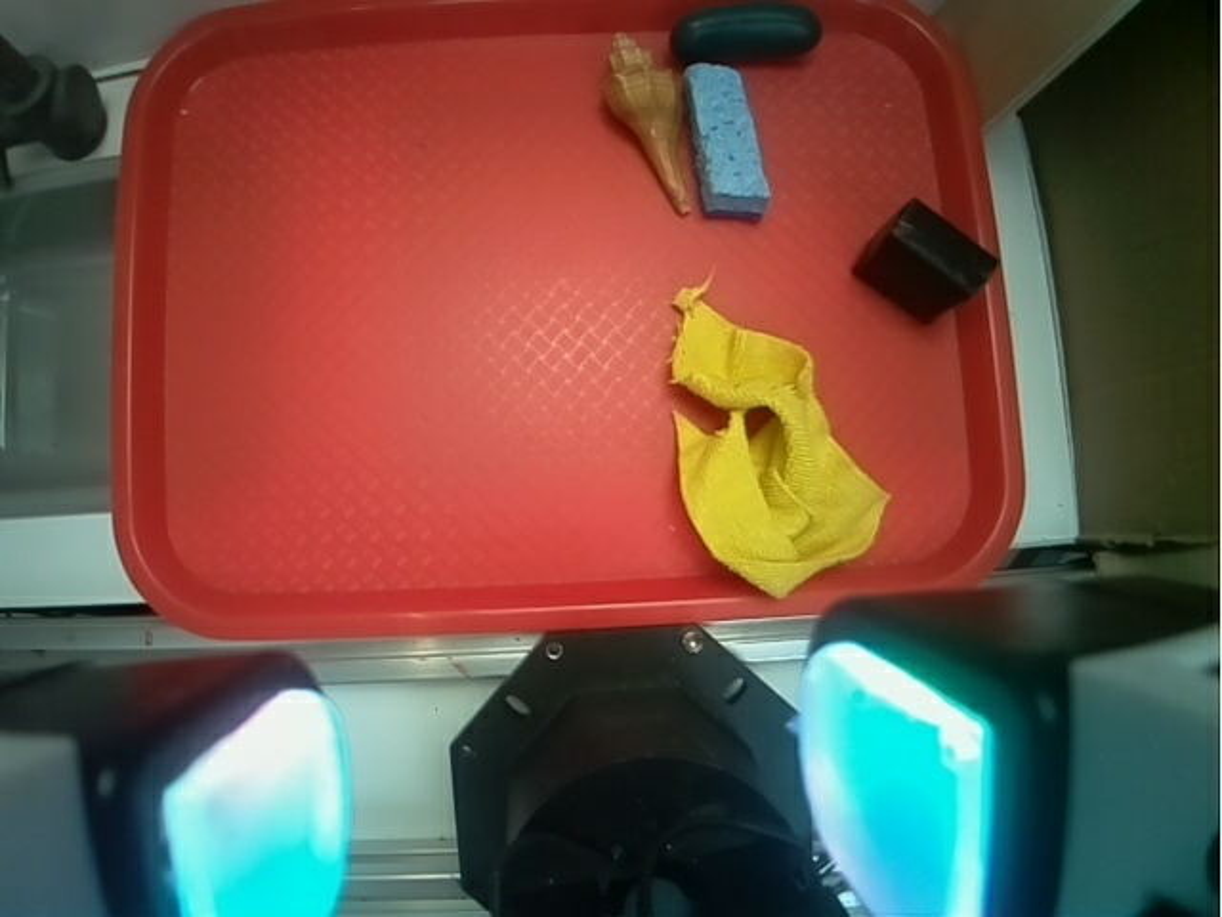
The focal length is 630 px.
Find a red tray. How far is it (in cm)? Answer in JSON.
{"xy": [382, 383], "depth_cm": 28.9}
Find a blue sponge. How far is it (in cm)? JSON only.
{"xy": [724, 140], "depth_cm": 28.1}
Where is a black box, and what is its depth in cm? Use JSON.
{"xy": [925, 260], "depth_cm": 26.2}
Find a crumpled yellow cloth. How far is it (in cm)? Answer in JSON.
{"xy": [766, 447], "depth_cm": 26.6}
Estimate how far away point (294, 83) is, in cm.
29.7
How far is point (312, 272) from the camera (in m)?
0.29
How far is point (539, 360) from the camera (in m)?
0.29
